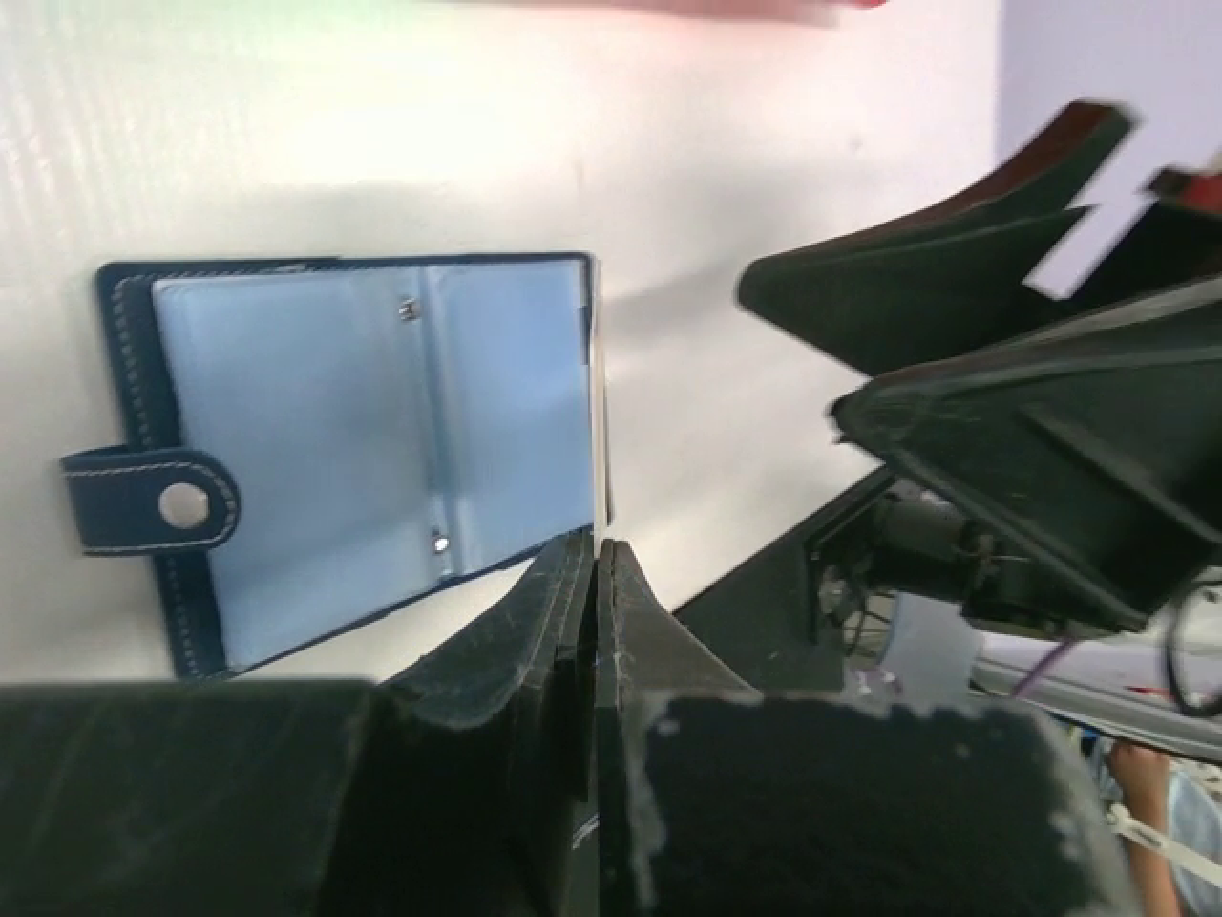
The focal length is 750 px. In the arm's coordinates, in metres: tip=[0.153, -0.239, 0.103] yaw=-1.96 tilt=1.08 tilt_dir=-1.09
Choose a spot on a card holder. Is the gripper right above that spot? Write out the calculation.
Card holder: pixel (388, 409)
Where the gripper would land: (361, 491)
Gap right in the picture ≈ 0.009 m
Gap up in the picture ≈ 0.022 m
Picture right, in the arm's axes = (cos(yaw), sin(yaw)) = (cos(-1.96), sin(-1.96)) = (-0.379, -0.925)
Picture up, in the arm's axes = (-sin(yaw), cos(yaw)) = (0.925, -0.379)
Move = gap right × picture right + gap up × picture up = 0.009 × (-0.379, -0.925) + 0.022 × (0.925, -0.379) = (0.017, -0.017) m
New position = tip + move = (0.153, -0.239) + (0.017, -0.017) = (0.170, -0.256) m
Distance to move = √(0.017² + (-0.017)²) = 0.024 m
Lined up (within 0.02 m)? 0.024 ≥ 0.02, so no
